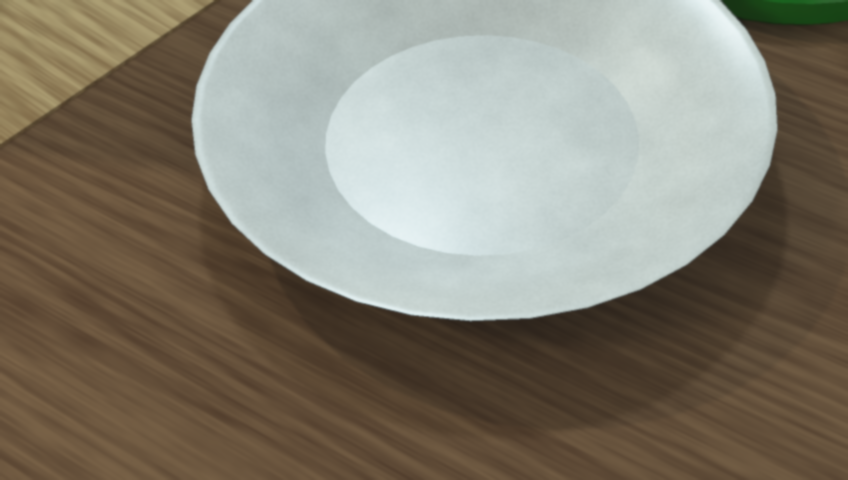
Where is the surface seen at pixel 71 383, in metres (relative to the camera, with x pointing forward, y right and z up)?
(0.308, -0.089, -0.036)

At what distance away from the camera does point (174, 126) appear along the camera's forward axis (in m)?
0.369

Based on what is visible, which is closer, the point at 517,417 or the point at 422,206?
the point at 517,417

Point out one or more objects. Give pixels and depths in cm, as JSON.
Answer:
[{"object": "plate", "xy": [484, 145], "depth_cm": 35.3}]

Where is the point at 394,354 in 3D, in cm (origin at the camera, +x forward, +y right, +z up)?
(31.1, -0.8, -2.9)

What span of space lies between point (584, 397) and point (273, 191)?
10.0 cm

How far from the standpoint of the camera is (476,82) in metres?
0.371

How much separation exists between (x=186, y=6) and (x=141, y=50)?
24mm

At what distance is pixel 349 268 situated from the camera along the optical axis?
30.8cm

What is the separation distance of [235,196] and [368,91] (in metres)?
0.069

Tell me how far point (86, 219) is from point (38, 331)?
0.040 m

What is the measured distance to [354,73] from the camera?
0.375 metres

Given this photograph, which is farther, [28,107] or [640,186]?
[28,107]

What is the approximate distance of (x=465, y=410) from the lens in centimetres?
29.9

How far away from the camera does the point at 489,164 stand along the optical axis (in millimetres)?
348

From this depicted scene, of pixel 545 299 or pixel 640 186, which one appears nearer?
pixel 545 299

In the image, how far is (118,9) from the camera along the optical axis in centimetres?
40.6

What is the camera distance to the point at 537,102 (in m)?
0.365
